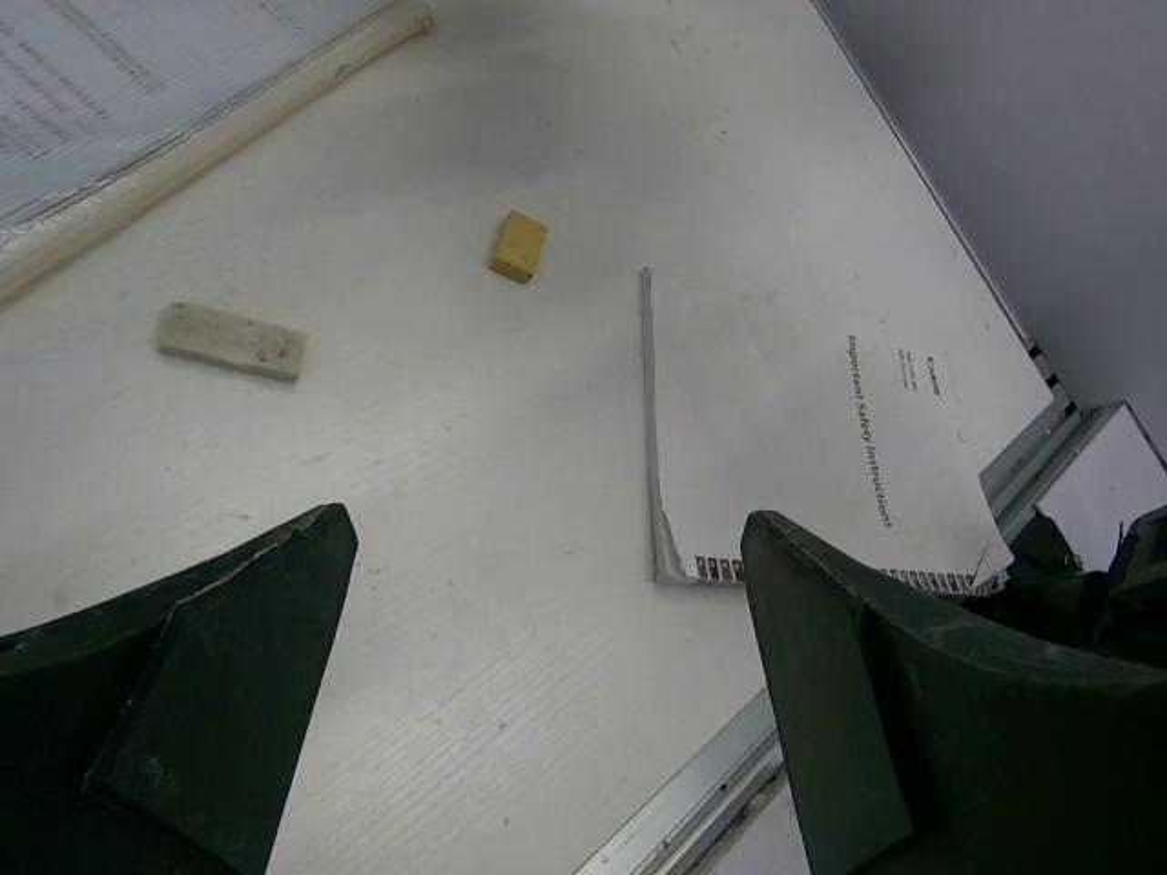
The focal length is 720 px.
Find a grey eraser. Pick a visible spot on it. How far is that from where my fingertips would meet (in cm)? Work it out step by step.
Where the fingertips would meet: pixel (543, 525), depth ~ 14.9 cm
Grey eraser: pixel (230, 341), depth ~ 29.3 cm
Ahead = object depth - fingertip depth = 29.3 - 14.9 = 14.4 cm
Right of the fingertips ~ -13.4 cm
Down from the fingertips ~ -5.9 cm
Total distance = sqrt(ahead**2 + right**2 + down**2) = sqrt(14.4**2 + (-13.4)**2 + (-5.9)**2) = 20.5 cm
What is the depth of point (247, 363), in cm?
29.5
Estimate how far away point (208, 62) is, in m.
0.331
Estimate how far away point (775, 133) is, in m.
0.519
